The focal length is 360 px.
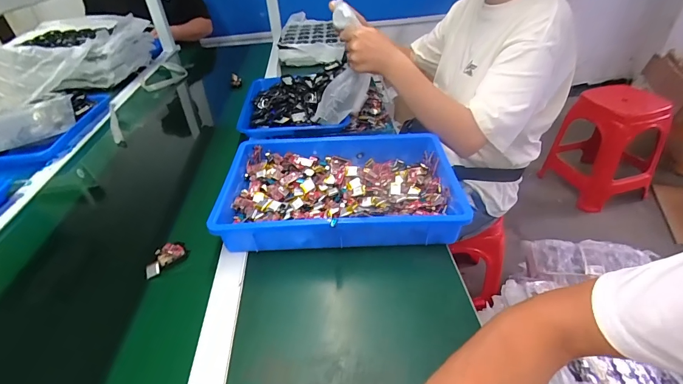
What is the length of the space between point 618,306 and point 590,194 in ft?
4.90

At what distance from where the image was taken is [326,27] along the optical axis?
128.6 centimetres

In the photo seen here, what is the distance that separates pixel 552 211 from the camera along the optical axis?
1.74 m

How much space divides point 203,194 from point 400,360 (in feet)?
3.41

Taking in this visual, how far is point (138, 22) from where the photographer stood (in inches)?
49.62

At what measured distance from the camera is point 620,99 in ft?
4.83

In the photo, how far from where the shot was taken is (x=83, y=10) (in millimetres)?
1486

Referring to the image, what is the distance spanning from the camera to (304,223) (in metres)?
0.49

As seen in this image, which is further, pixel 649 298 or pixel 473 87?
pixel 473 87

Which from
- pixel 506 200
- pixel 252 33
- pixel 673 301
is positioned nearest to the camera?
pixel 673 301

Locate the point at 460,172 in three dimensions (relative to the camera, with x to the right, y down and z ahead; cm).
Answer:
(29.3, -4.7, 88.2)

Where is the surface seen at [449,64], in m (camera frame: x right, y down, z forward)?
(0.297, -0.351, 0.991)

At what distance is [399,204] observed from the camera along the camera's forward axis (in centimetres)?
56.3

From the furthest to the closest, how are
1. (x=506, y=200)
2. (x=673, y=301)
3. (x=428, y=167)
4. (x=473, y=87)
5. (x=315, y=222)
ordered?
(x=506, y=200) > (x=473, y=87) > (x=428, y=167) > (x=315, y=222) > (x=673, y=301)

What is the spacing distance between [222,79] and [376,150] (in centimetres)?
131.2

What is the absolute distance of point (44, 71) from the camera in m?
1.05

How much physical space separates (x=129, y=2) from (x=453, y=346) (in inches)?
63.32

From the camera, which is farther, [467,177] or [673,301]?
[467,177]

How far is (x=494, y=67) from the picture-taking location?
0.69 meters

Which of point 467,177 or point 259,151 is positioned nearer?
point 259,151

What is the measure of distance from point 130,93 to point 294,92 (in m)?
0.53

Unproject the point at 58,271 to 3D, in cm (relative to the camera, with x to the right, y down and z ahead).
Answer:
(-101.2, 28.3, 128.3)

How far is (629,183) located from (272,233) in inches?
65.20
